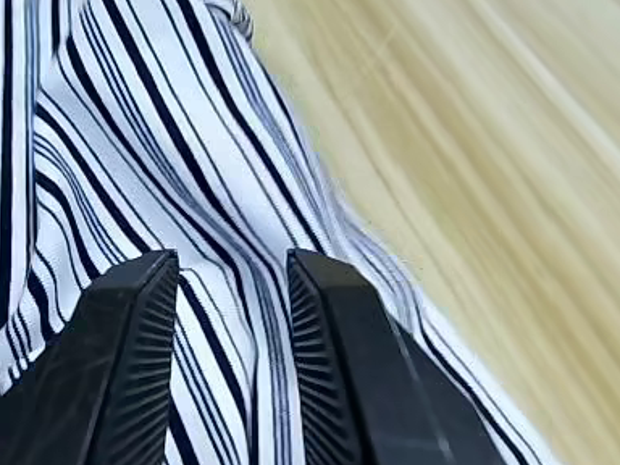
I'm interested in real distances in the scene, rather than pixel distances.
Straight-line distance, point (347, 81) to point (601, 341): 14.9 cm.
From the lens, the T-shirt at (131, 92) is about 17.2 cm away.
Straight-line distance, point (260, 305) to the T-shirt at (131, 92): 9.1 cm.
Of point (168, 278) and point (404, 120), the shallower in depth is point (168, 278).
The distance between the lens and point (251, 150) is 17.5 cm.
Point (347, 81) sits 23.6 cm from the camera.
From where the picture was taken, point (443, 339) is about 17.6 cm away.
